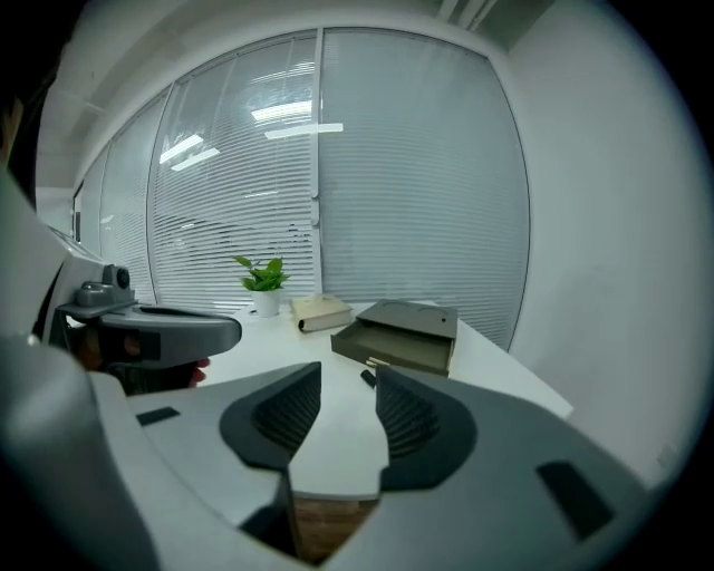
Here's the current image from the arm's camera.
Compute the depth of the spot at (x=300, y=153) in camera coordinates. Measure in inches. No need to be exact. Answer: Close to 22 inches.
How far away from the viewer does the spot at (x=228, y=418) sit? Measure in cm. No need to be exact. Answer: Roughly 3 centimeters from the viewpoint.
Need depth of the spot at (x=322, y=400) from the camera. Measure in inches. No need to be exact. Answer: 9 inches or so.
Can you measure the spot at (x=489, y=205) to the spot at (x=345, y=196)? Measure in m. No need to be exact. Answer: My estimate is 0.65 meters.
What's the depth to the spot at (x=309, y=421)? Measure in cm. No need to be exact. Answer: It's about 8 centimeters away.
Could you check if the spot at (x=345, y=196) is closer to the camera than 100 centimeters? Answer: yes
